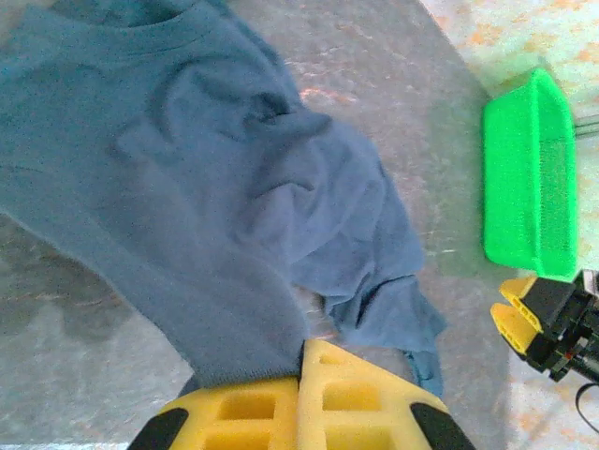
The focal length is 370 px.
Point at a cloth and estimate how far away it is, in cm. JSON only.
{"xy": [165, 154], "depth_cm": 25.7}
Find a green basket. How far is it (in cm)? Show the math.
Location: (531, 225)
Edge pixels: (529, 80), (531, 269)
Apparent size = √((531 − 529)² + (269 − 80)²) = 189 px
Actual size ≈ 31.8 cm
Distance = focal length × actual size / apparent size = 370 × 31.8 / 189 = 62.3 cm
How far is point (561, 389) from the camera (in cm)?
70.2
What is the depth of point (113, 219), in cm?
21.7
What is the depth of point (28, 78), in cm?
21.8
